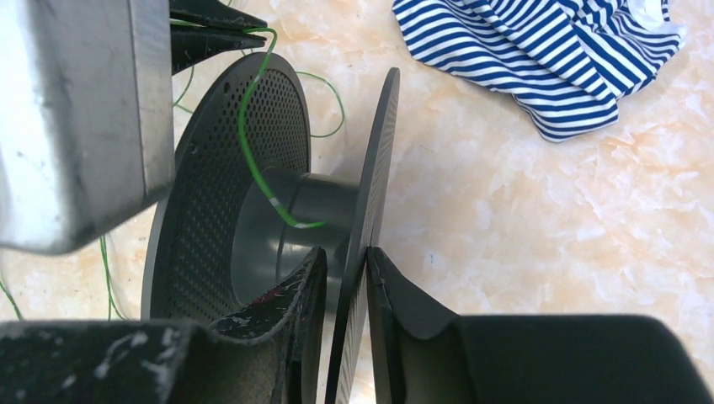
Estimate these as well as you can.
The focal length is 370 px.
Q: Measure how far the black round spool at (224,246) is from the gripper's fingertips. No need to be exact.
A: 6 cm
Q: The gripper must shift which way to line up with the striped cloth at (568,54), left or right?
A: Right
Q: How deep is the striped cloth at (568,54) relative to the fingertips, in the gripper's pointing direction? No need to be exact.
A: 19 cm
